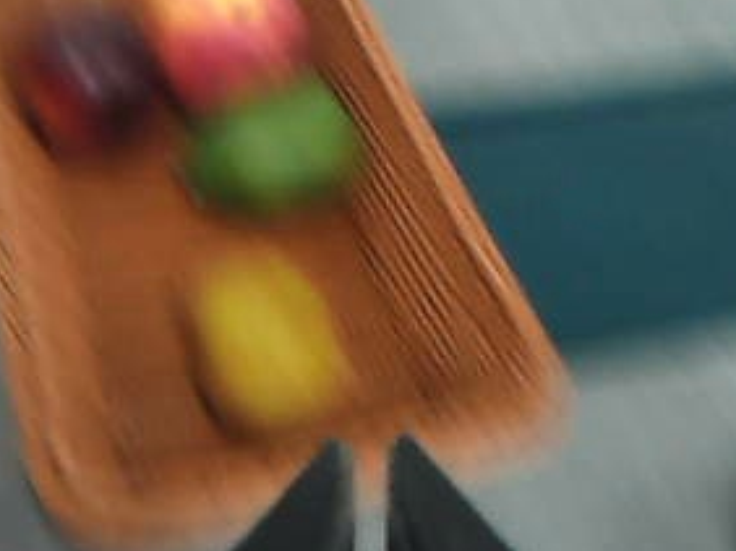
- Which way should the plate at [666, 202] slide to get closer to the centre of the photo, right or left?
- left
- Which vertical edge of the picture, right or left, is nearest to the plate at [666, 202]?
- right
